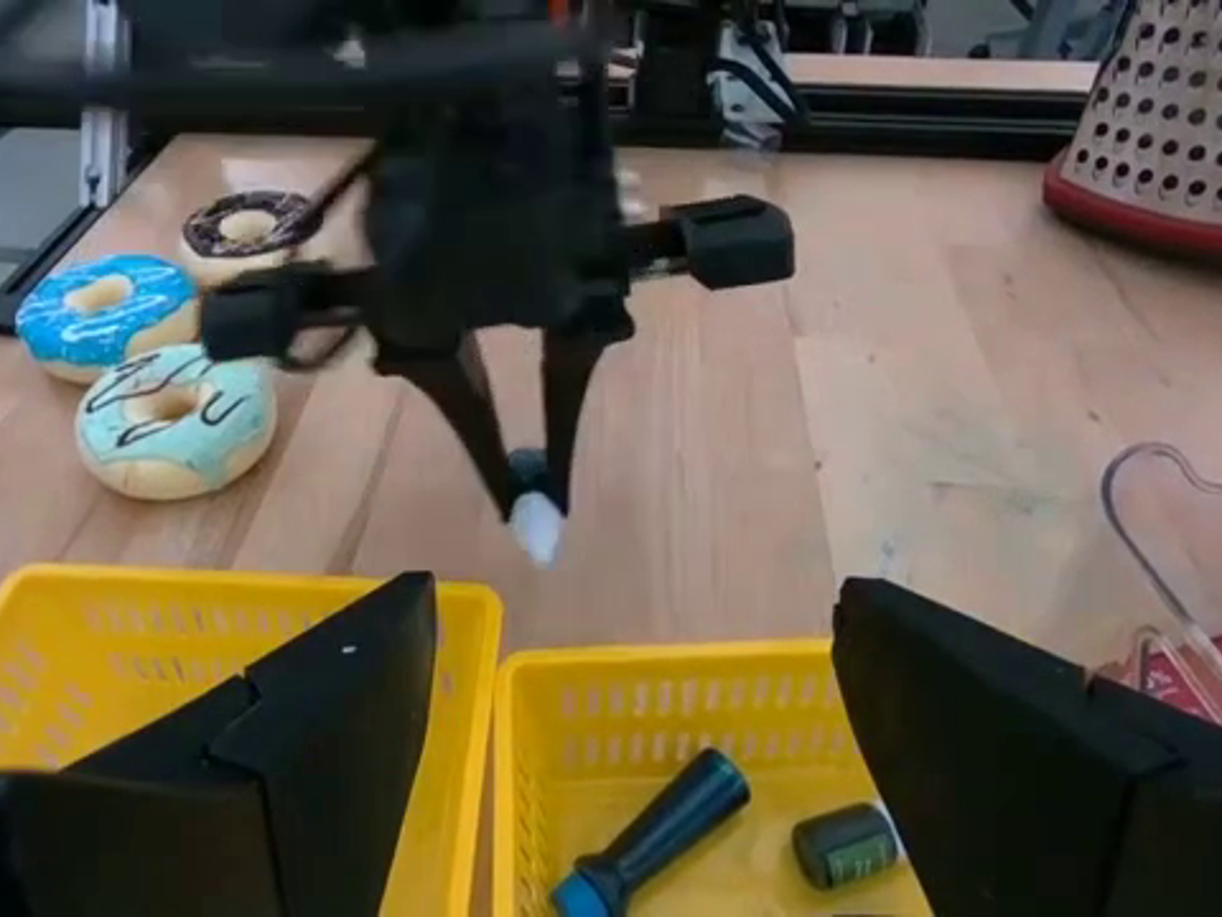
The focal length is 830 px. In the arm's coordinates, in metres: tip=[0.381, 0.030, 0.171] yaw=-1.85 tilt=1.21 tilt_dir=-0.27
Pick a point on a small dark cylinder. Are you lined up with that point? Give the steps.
Small dark cylinder: pixel (843, 844)
Going straight down, the gripper lands: below the image
Gap right in the image ≈ 0.068 m
Gap up in the image ≈ 0.032 m
Image right, in the arm's axes = (cos(yaw), sin(yaw)) = (cos(-1.85), sin(-1.85)) = (-0.276, -0.961)
Image up, in the arm's axes = (-sin(yaw), cos(yaw)) = (0.961, -0.276)
Move = gap right × image right + gap up × image up = 0.068 × (-0.276, -0.961) + 0.032 × (0.961, -0.276) = (0.012, -0.074) m
New position = tip + move = (0.381, 0.030) + (0.012, -0.074) = (0.393, -0.044) m
Distance to move = √(0.012² + (-0.074)²) = 0.075 m
Lined up (within 0.02 m)? 0.075 ≥ 0.02, so no
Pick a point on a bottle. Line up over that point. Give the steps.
Bottle: pixel (535, 520)
Going straight down, the gripper lands: below the image
Gap right in the image ≈ -0.018 m
Gap up in the image ≈ 0.133 m
Image right, in the arm's axes = (cos(yaw), sin(yaw)) = (cos(-1.85), sin(-1.85)) = (-0.276, -0.961)
Image up, in the arm's axes = (-sin(yaw), cos(yaw)) = (0.961, -0.276)
Move = gap right × image right + gap up × image up = -0.018 × (-0.276, -0.961) + 0.133 × (0.961, -0.276) = (0.133, -0.019) m
New position = tip + move = (0.381, 0.030) + (0.133, -0.019) = (0.514, 0.011) m
Distance to move = √(0.133² + (-0.019)²) = 0.134 m
Lined up to begin with (within 0.02 m)? 0.134 ≥ 0.02, so no
